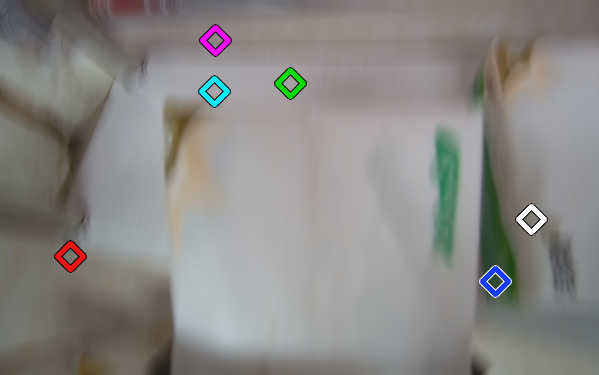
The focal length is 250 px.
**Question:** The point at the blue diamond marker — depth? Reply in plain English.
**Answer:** I'd estimate 14 cm.

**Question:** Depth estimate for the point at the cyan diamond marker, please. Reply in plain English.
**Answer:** 26 cm from the camera.

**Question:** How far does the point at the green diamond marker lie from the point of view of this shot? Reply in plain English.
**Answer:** The depth is 24 cm.

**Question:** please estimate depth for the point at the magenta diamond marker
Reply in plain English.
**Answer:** About 38 cm from the camera.

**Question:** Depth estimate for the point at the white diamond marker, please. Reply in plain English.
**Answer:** The point at the white diamond marker sits about 12 cm away.

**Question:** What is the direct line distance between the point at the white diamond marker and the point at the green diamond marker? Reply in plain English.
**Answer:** I'd say 20 cm.

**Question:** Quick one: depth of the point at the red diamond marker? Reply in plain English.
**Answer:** 32 cm or so.

